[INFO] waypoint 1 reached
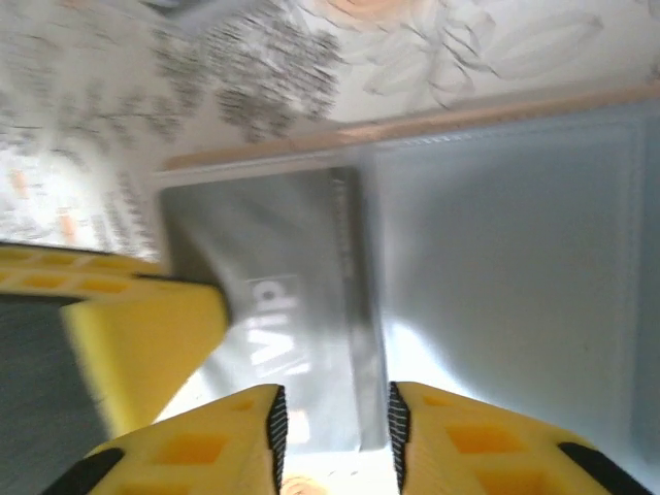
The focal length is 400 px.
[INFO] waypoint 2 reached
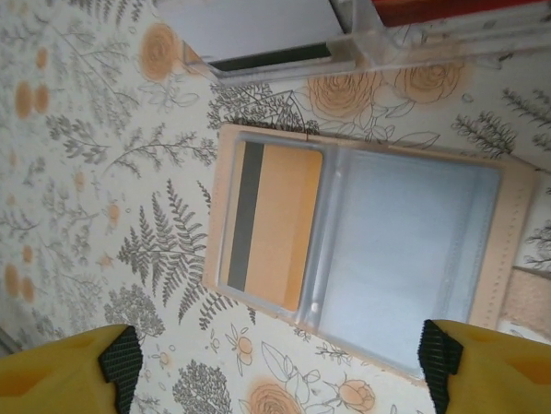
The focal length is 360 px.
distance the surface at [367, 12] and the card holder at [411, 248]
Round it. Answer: around 10 cm
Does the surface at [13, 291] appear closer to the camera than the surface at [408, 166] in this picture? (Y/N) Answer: N
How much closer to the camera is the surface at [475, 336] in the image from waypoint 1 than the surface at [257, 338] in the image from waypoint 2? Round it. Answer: 12 cm
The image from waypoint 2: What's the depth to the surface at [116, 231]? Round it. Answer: around 29 cm
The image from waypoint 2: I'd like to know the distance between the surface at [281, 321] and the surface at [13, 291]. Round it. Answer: around 36 cm
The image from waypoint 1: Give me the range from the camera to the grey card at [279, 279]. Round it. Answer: around 12 cm
